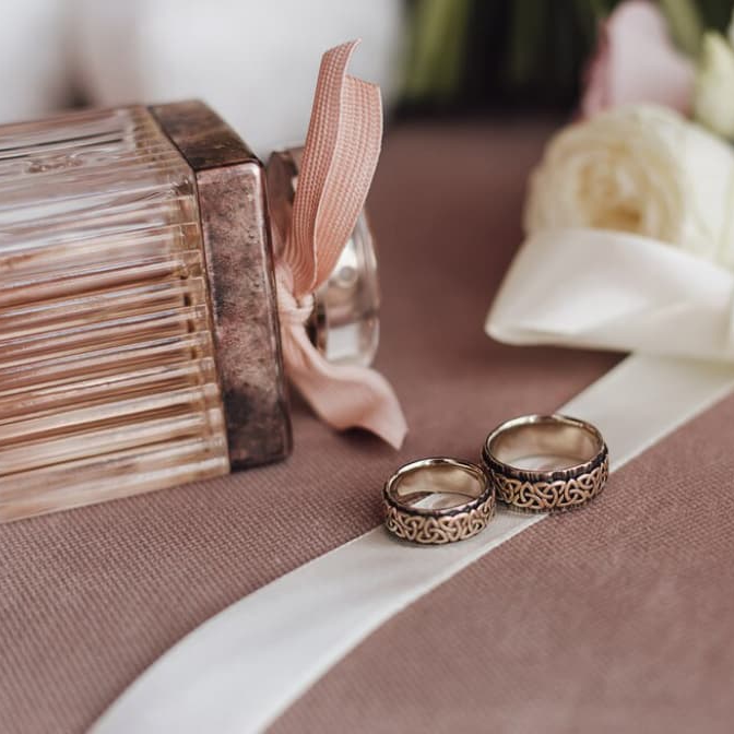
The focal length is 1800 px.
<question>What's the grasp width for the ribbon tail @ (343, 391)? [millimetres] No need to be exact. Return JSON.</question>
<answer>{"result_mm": 12}</answer>
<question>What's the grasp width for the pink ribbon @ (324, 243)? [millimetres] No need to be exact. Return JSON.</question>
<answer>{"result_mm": 11}</answer>
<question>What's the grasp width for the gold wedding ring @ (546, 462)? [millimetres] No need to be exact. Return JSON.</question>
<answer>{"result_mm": 23}</answer>
